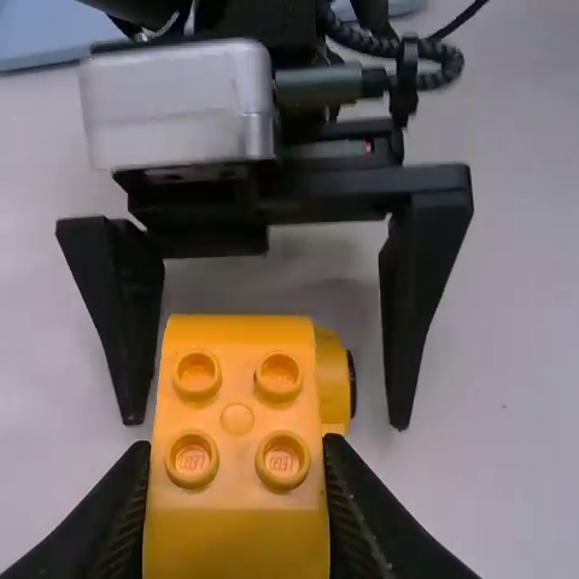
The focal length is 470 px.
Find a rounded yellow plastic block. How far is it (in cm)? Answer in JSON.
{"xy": [250, 403], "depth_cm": 9.2}
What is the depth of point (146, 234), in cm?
19.6
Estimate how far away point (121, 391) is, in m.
0.172
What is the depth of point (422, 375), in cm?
19.7
